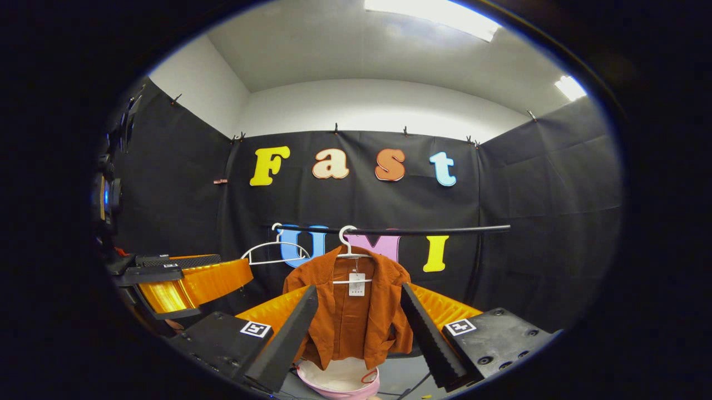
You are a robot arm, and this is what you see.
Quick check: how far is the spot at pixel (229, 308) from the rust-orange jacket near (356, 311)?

Around 1056 mm

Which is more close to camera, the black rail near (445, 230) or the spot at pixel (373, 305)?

The black rail near (445, 230)

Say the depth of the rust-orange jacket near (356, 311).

Around 491 mm

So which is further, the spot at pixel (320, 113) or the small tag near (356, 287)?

The spot at pixel (320, 113)

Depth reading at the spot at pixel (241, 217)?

Around 1015 mm

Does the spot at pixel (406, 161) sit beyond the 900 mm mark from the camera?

Yes

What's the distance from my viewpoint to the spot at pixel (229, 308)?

Around 790 mm

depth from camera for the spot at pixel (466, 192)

Around 1102 mm

